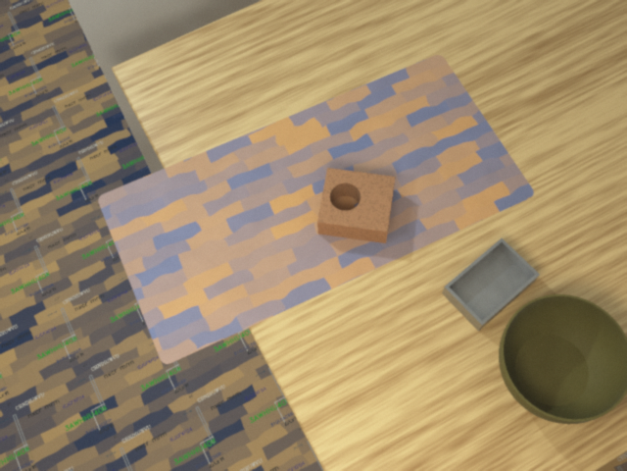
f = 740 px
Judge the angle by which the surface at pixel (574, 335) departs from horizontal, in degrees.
46
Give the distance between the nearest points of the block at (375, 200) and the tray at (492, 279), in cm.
9.6
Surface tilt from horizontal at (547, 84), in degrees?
0
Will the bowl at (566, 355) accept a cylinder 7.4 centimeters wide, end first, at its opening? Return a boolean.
True
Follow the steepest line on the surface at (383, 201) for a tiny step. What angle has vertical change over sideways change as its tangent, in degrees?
0
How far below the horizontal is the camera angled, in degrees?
66
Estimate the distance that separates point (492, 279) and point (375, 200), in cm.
17.7
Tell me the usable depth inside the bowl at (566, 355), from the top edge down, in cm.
6.4
